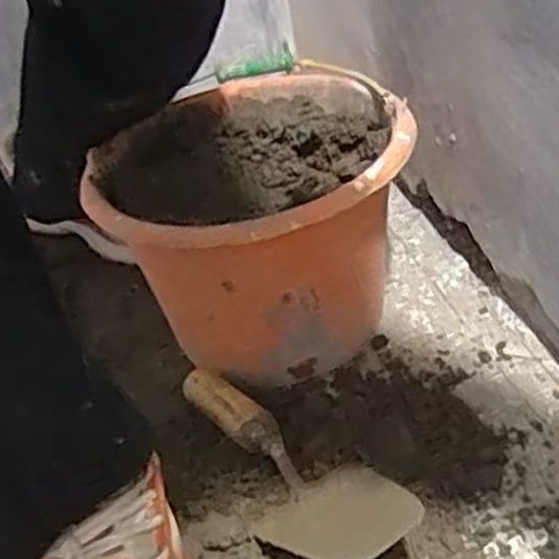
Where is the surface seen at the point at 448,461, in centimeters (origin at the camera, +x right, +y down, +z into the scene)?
(12.4, 13.3, 57.8)

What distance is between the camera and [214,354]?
67.5 cm

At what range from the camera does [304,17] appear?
1133 mm

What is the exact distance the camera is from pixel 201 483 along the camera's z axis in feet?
1.96

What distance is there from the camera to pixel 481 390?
2.109ft

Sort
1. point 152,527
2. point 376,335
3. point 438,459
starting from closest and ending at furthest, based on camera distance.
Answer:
point 152,527 → point 438,459 → point 376,335

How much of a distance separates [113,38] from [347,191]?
0.723ft

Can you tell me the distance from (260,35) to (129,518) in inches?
35.99

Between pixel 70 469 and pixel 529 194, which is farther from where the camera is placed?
pixel 529 194

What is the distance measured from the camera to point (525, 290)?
2.180 feet

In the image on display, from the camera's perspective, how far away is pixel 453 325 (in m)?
0.72

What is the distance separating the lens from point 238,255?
0.57 metres

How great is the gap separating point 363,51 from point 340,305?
389mm

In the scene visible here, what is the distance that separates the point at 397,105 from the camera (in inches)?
26.35

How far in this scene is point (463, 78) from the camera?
671 millimetres

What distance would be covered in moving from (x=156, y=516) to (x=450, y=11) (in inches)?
18.08

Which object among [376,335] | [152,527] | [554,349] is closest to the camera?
[152,527]

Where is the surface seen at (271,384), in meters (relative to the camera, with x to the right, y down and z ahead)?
(-0.007, 0.092, 0.695)

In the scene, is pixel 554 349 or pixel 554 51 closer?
pixel 554 51

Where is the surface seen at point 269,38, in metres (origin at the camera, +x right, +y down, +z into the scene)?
(-0.015, -0.358, 1.218)

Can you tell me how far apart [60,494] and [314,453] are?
0.840 feet

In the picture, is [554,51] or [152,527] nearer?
[152,527]

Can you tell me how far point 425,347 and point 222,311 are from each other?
19.0 cm
